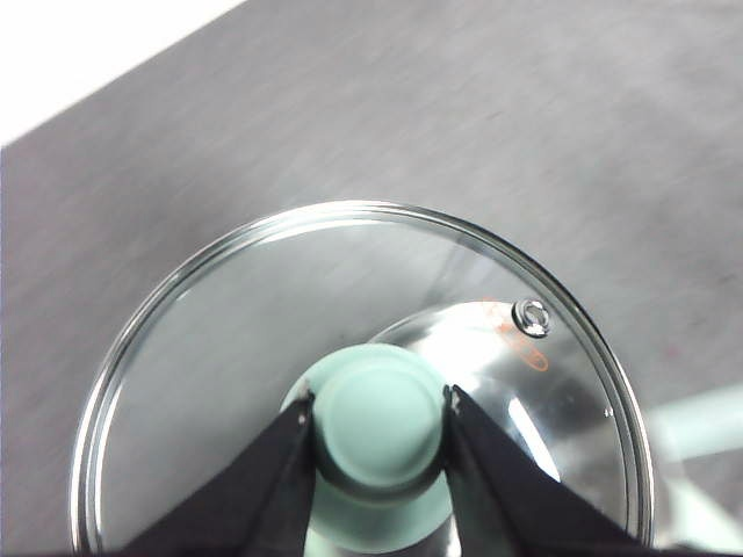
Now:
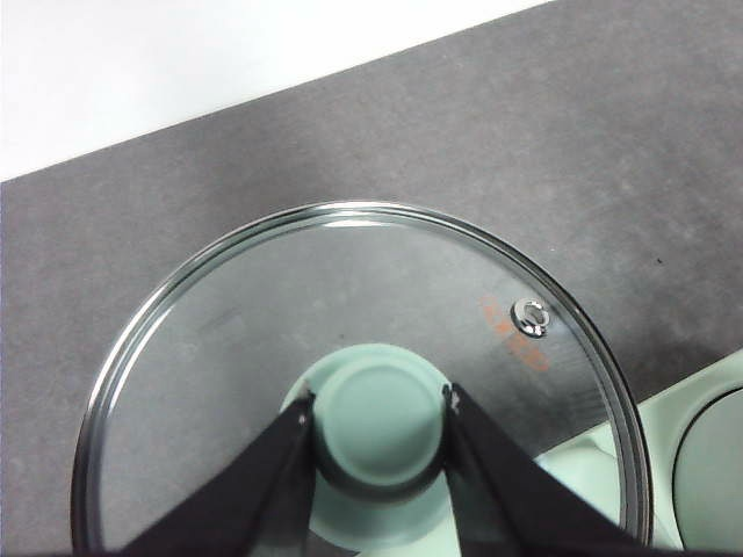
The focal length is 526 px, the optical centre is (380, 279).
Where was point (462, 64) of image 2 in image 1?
[104, 122]
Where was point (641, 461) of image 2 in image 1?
moved
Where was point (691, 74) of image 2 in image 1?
[339, 70]
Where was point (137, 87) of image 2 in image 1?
out of view
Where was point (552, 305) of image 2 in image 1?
moved
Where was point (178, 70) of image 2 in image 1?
out of view
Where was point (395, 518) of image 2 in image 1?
moved
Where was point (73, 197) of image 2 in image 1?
out of view
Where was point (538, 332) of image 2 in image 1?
moved
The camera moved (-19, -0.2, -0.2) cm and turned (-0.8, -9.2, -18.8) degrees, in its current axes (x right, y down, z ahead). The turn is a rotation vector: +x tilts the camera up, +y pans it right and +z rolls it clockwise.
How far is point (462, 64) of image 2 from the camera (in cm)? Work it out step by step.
Same point in image 1: (104, 122)
Lens distortion: small
Corrected for the turn = (104, 122) rotated by (0.8, 9.2, 18.8) degrees = (263, 60)
Shift in x = 263 - 462 = -199 px
Pixels from centre = 263 - 380 = -117 px
Depth = (focal length * move right - pixels from centre * move ahead) / shift = (526 * (-19) - (-117) * (-0.2)) / (-199) = (-9994 - 23.4) / (-199) = -10017.4 / (-199) = 50.3 cm
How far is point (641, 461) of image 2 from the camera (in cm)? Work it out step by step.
Same point in image 1: it moved, so can't triangulate
Depth ≈ 14.6 cm
